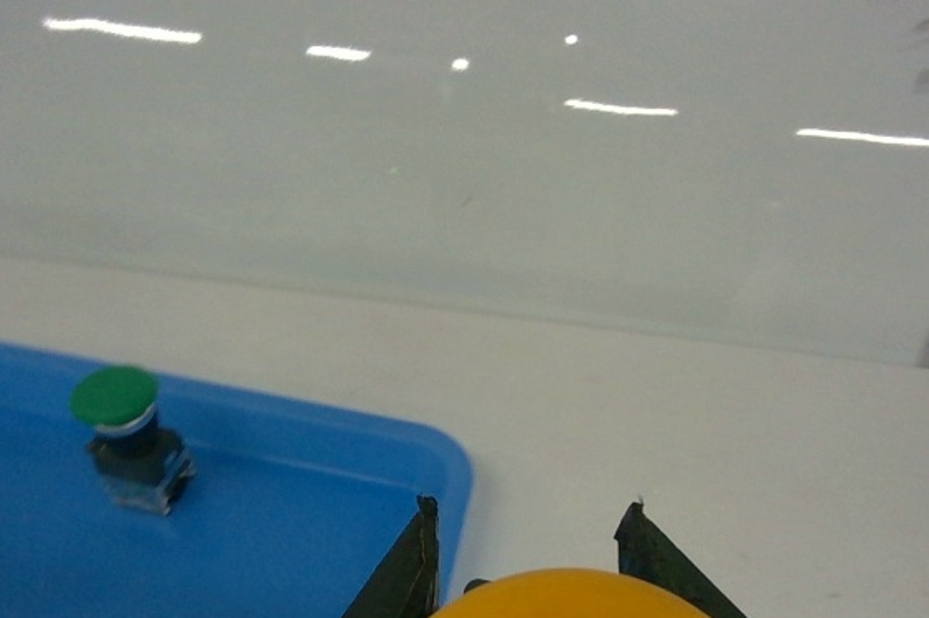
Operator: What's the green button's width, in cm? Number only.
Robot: 3.8
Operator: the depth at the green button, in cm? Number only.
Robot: 30.4
